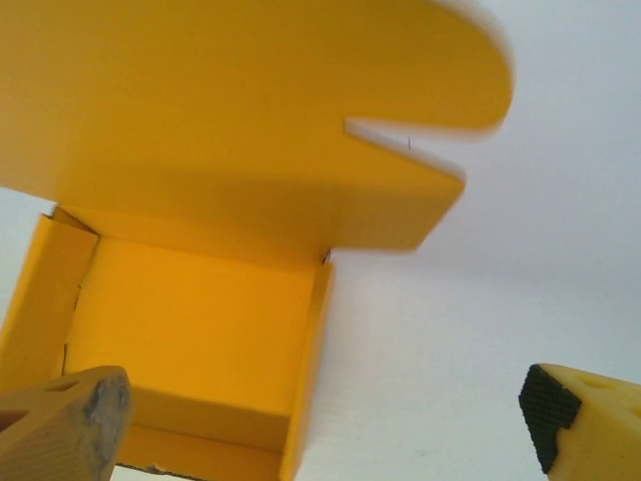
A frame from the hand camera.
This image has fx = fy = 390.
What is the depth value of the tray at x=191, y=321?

22.3 centimetres.

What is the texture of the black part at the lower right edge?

Finely ridged

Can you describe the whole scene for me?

A yellow-orange box lies open on a plain white surface, with its large lid flap raised close to the camera and slightly blurred. The visible part of the box's inside looks empty. Two yellowish gripper fingers poke in from the lower left and lower right corners.

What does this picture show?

An open, empty-looking yellow-orange cardboard box sits on a white surface, with the tips of a gripper visible at the lower edges.

